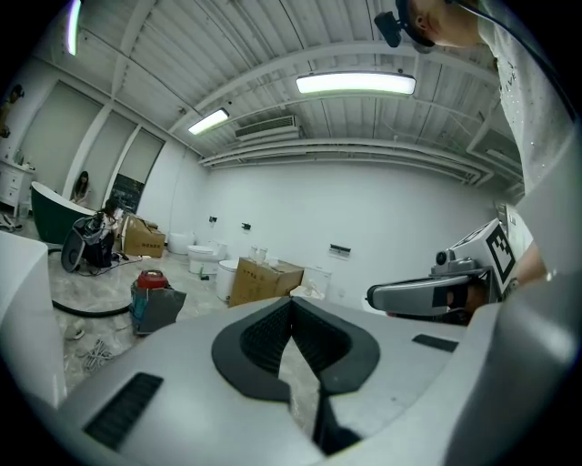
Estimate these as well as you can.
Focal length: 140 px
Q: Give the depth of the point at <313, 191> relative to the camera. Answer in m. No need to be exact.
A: 2.2 meters
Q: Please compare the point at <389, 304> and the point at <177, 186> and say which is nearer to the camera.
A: The point at <389, 304>
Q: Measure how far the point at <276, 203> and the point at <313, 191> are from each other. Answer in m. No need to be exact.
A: 0.7 meters
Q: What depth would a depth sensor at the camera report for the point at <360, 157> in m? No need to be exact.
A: 2.0 meters
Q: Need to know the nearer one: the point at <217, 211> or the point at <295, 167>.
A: The point at <295, 167>
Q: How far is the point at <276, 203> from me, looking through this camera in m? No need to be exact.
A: 2.4 meters
